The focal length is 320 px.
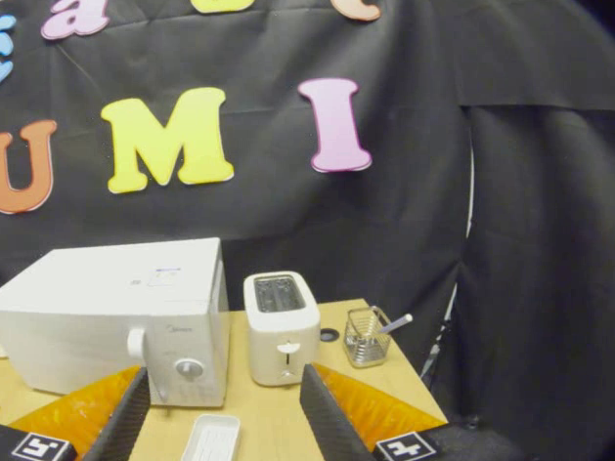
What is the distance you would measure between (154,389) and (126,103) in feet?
2.68

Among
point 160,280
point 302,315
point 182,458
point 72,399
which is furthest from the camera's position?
point 302,315

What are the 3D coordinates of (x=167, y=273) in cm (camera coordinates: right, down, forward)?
(-22.7, 8.1, 46.8)

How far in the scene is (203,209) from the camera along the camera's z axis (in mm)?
815

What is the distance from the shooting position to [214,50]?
0.73m

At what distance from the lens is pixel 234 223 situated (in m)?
0.84

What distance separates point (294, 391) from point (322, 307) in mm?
338

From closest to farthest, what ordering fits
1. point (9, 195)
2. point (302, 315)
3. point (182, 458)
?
point (182, 458)
point (302, 315)
point (9, 195)

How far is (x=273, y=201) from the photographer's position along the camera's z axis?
84.3cm

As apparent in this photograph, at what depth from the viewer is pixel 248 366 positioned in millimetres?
567

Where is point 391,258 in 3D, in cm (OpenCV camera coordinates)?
(26.6, 9.2, 94.4)

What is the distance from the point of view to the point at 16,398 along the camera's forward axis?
319 mm

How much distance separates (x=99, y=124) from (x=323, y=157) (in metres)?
0.64

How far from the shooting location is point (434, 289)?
1.00 metres

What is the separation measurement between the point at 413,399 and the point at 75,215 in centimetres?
99.5

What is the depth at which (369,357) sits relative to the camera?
1.869 feet

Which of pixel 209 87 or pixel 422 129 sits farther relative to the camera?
pixel 422 129

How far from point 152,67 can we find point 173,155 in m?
0.32

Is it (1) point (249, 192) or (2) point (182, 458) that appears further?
(1) point (249, 192)

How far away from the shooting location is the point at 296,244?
88.4 centimetres

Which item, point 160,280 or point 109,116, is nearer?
point 160,280

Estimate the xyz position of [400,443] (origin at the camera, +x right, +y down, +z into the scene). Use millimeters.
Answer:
(35, 70, 71)

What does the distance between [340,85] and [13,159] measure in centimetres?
102.0
